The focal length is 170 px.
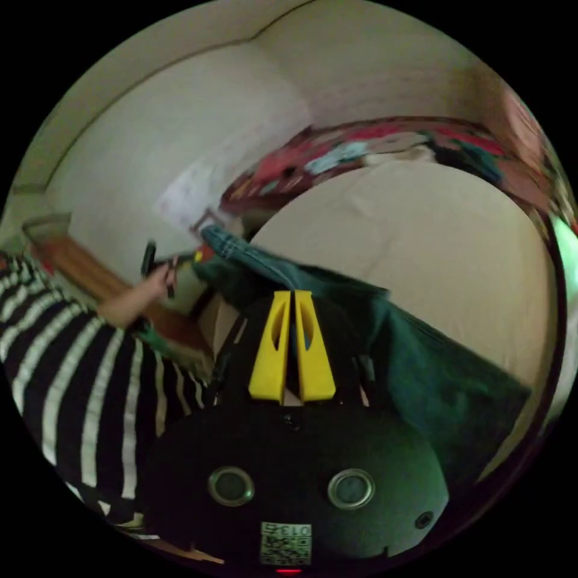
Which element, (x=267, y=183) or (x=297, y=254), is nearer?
(x=297, y=254)

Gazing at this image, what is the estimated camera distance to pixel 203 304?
2.050m

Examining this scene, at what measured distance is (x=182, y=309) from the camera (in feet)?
6.307

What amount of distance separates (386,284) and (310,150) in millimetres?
1705

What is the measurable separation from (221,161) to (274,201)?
1166 mm

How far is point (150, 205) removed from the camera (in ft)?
4.208

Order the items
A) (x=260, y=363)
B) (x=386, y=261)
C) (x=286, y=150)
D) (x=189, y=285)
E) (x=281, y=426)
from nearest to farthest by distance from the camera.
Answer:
(x=281, y=426) < (x=260, y=363) < (x=386, y=261) < (x=286, y=150) < (x=189, y=285)

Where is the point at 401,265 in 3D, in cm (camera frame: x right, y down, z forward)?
(23.6, -5.8, 31.0)

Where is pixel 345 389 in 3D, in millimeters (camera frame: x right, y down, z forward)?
(22, 39, 60)

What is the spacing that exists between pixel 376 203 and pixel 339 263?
0.831 feet

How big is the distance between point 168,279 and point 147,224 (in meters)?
1.638

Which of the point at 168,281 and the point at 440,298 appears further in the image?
the point at 168,281

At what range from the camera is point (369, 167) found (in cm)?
55.9

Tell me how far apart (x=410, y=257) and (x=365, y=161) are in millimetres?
706

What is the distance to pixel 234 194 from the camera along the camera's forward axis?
62.76 inches

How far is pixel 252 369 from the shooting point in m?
0.068

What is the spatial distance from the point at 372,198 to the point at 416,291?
35.5 centimetres

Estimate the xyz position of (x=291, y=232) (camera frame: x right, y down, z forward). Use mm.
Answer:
(3, -210, 566)

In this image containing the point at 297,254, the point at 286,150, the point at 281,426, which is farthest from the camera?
the point at 286,150

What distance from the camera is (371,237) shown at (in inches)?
15.26

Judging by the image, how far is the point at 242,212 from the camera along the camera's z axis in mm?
1556

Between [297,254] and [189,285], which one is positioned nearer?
[297,254]

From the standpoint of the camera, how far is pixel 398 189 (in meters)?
0.421
